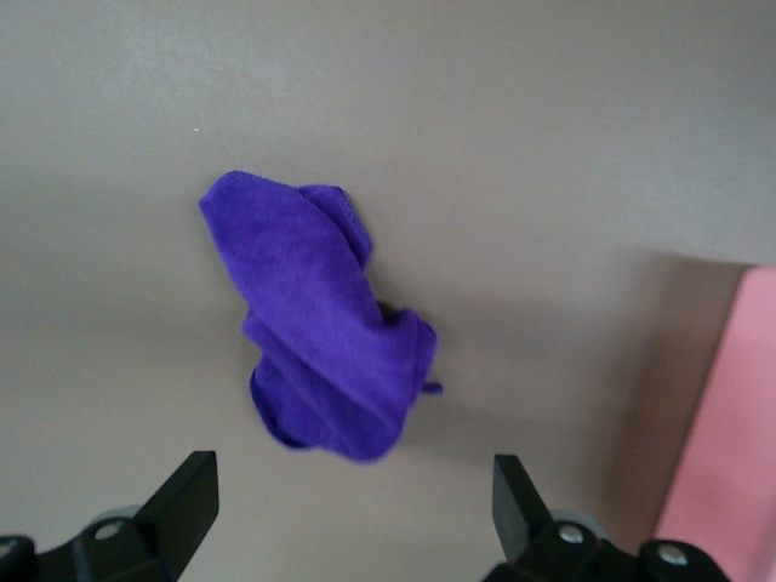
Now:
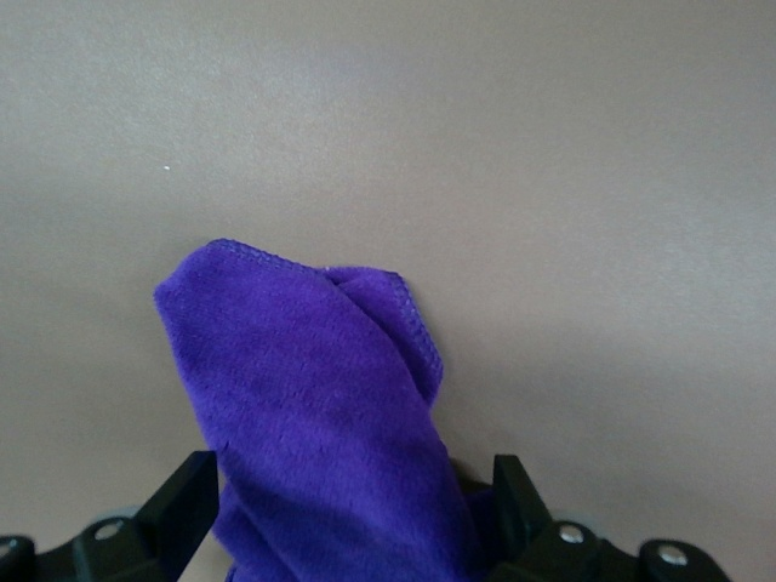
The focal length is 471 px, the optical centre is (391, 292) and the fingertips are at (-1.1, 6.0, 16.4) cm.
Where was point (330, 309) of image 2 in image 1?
[299, 207]
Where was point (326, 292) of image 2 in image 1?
[297, 198]
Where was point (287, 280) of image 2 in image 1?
[274, 192]
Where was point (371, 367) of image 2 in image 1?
[323, 237]
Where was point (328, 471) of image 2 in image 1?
[301, 288]
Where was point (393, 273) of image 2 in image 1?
[337, 187]
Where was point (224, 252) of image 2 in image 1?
[236, 178]
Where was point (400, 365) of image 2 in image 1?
[340, 236]
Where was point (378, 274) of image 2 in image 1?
[328, 188]
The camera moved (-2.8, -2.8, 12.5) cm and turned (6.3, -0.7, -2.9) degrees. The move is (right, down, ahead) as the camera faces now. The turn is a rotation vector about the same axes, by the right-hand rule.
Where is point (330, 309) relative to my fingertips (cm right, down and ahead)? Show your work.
In image 1: (299, 207)
Lens distortion: small
With the camera's turn undone = (299, 207) rotated by (-6.3, 0.7, 2.9) degrees = (309, 255)
Parallax in y = 255 − 309 = -54 px
Pixels from centre = 255 − 292 = -37 px
Depth = (focal length × move down − pixels from centre × move ahead) ÷ parallax = (471 × (-2.8) − (-37) × 12.5) ÷ (-54) = (-1318.8 − (-462.5)) ÷ (-54) = -856.3 ÷ (-54) = 15.9 cm
Right of the camera = (x − centre x) × depth ÷ focal length = (330 − 391) × 15.9 ÷ 471 = -2.1 cm
Down from the camera = (y − centre y) × depth ÷ focal length = (309 − 292) × 15.9 ÷ 471 = 0.6 cm
Offset = (right, down, depth) − fingertips = (-2.1, 0.6, 15.9) − (-1.1, 6.0, 16.4) = (-1.0, -5.4, -0.5) cm
Between the fingers? no
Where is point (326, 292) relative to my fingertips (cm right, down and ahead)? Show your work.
In image 1: (297, 198)
Lens distortion: small
With the camera's turn undone = (297, 198) rotated by (-6.3, 0.7, 2.9) degrees = (308, 247)
Parallax in y = 247 − 292 = -45 px
Pixels from centre = 247 − 292 = -45 px
Depth = (focal length × move down − pixels from centre × move ahead) ÷ parallax = (471 × (-2.8) − (-45) × 12.5) ÷ (-45) = (-1318.8 − (-562.5)) ÷ (-45) = -756.3 ÷ (-45) = 16.8 cm
Right of the camera = (x − centre x) × depth ÷ focal length = (326 − 391) × 16.8 ÷ 471 = -2.3 cm
Down from the camera = (y − centre y) × depth ÷ focal length = (292 − 292) × 16.8 ÷ 471 = 0.0 cm
Offset = (right, down, depth) − fingertips = (-2.3, 0.0, 16.8) − (-1.1, 6.0, 16.4) = (-1.2, -6.0, 0.4) cm
Between the fingers? no
